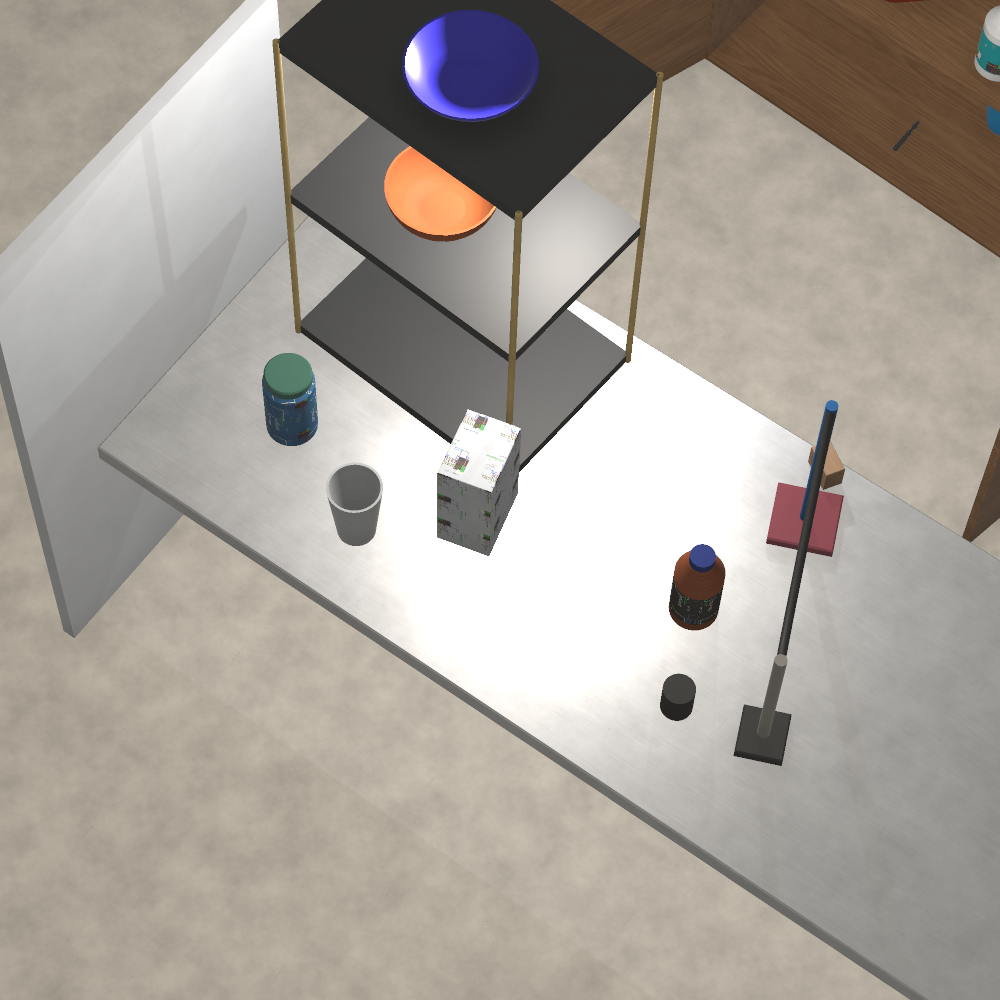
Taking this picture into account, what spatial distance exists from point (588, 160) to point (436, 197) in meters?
1.25

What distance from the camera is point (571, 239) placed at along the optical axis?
335.3 centimetres

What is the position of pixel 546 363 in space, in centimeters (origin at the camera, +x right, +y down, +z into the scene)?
(5.7, -16.8, 360.6)

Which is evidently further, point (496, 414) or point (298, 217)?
point (298, 217)

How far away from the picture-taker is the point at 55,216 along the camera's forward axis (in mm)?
3413

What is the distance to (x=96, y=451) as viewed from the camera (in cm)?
388.0

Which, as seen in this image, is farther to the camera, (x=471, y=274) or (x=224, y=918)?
(x=224, y=918)

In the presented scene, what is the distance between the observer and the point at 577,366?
11.828 feet

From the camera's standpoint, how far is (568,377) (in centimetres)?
359.7

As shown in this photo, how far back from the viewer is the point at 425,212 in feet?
11.03

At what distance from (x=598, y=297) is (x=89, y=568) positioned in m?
0.91

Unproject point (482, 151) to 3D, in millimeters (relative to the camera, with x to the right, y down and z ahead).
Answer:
(-18, -364, 3062)

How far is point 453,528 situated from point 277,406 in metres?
0.25

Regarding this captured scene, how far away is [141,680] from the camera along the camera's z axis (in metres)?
4.15

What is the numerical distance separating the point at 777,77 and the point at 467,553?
1.46 metres

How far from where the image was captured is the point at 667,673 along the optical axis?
3429mm

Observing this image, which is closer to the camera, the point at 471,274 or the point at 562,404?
the point at 471,274
